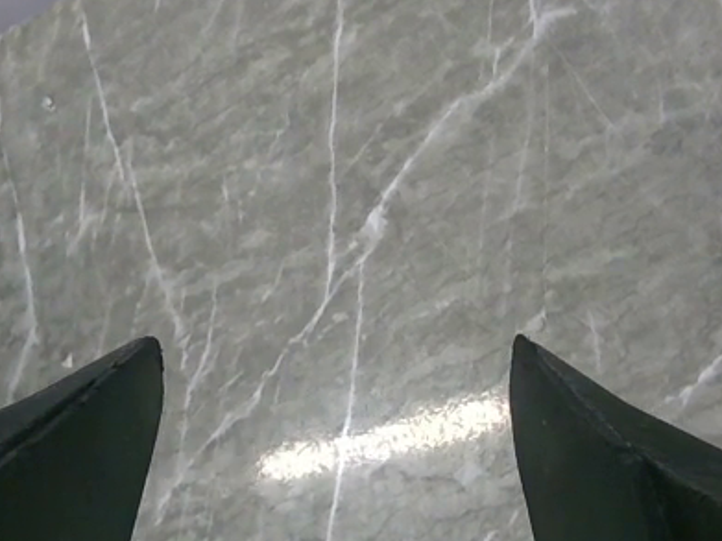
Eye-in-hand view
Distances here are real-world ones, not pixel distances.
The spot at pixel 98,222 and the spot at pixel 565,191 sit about 12.2 inches from each other.
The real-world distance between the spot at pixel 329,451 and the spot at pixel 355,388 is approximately 1.4 inches.
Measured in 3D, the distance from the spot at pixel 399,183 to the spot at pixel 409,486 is 6.3 inches.
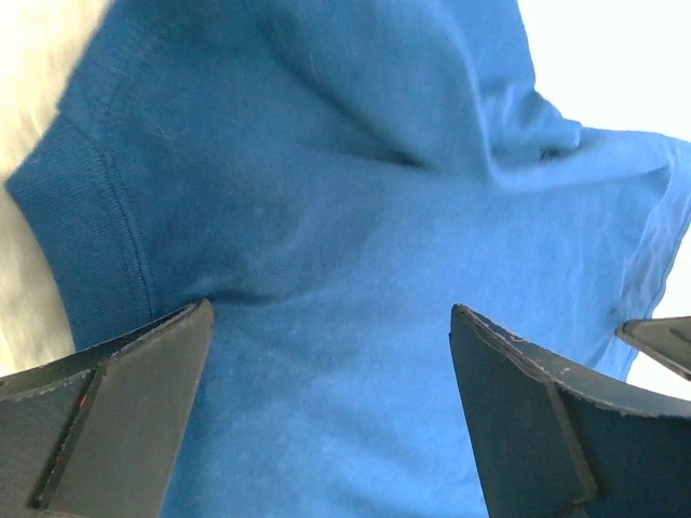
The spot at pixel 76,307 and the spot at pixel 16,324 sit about 0.6 inches from each other.
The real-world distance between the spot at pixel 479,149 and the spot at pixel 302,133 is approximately 3.5 inches.
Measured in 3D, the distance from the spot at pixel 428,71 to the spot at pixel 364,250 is 3.0 inches.
